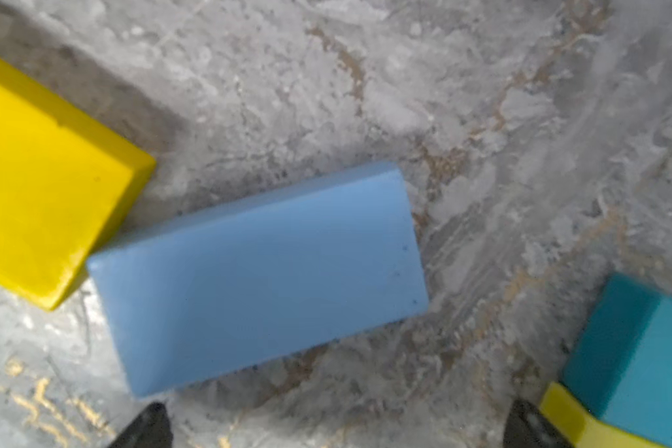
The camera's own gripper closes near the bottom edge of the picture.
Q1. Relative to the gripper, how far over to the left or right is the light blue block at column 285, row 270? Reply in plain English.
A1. Best guess: 0.5 inches to the left.

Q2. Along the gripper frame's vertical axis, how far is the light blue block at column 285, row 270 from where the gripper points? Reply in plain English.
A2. 1.5 inches up relative to the gripper axis.

